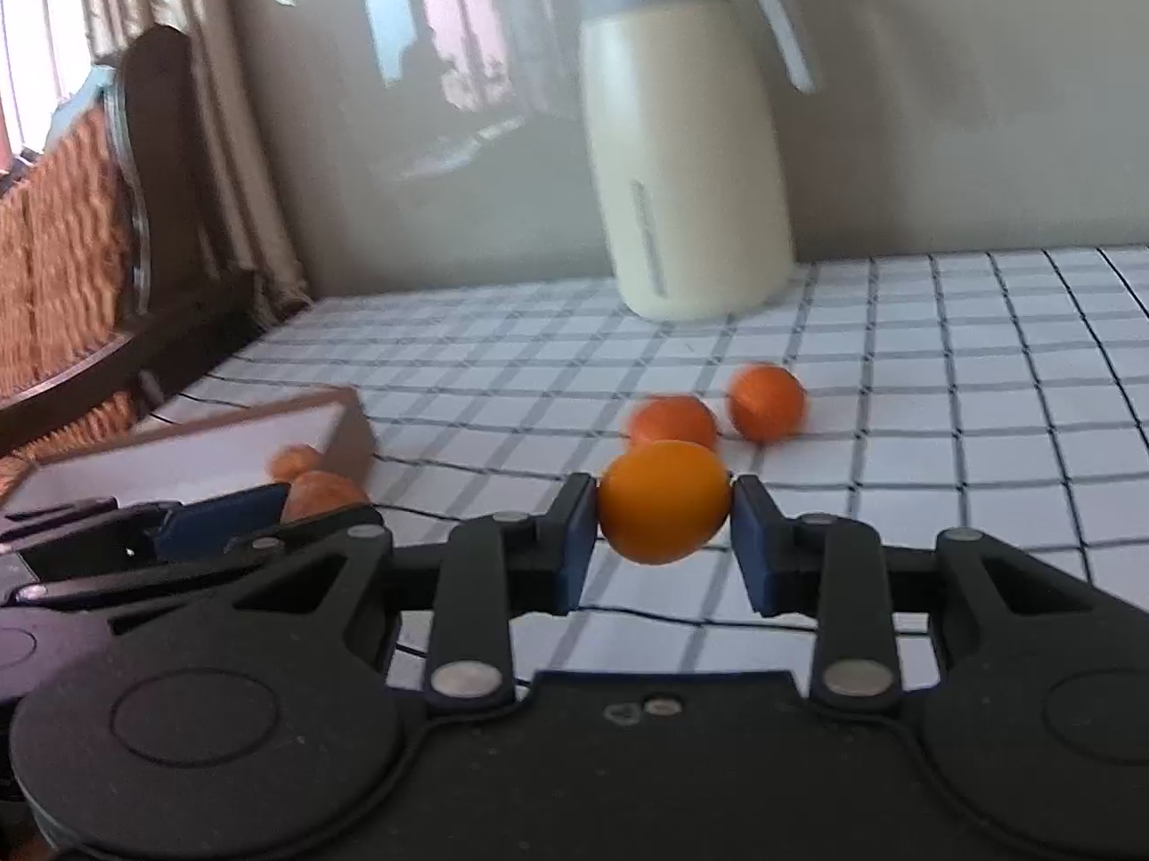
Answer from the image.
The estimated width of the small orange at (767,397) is 37 mm.
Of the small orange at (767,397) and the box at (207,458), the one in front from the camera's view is the small orange.
